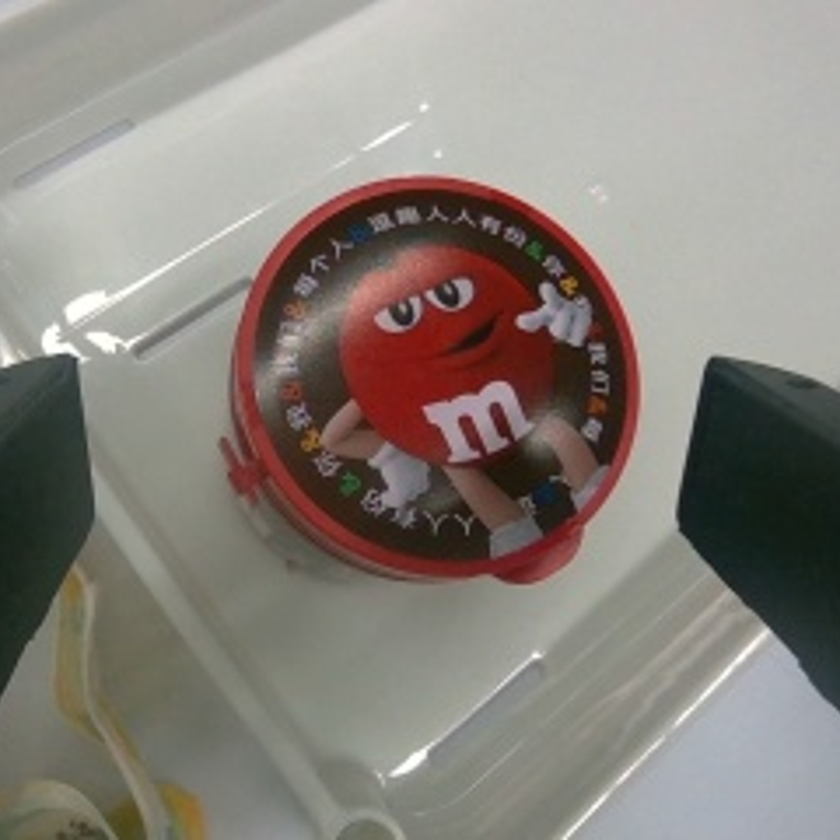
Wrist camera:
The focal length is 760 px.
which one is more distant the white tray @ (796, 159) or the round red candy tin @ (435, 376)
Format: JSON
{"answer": "white tray"}
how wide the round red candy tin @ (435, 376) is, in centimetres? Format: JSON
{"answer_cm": 6.2}
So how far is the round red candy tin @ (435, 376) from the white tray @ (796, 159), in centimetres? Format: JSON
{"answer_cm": 18.8}
